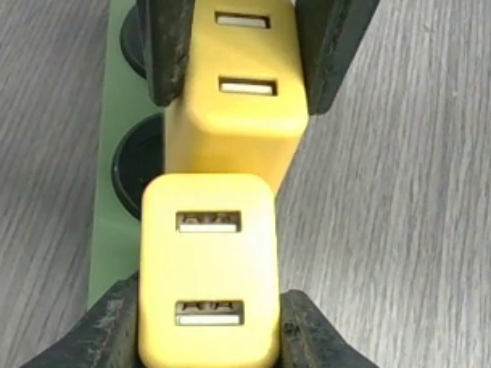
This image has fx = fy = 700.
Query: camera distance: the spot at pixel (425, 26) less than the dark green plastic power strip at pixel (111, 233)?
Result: nope
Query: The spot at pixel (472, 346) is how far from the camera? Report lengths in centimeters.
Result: 21.3 centimeters
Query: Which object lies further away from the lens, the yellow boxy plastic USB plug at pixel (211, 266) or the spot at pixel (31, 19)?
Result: the spot at pixel (31, 19)
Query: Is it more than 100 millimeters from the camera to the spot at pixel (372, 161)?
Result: yep
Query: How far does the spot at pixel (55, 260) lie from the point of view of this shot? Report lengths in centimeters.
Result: 20.8 centimeters
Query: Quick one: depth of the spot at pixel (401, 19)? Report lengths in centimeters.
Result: 27.7 centimeters
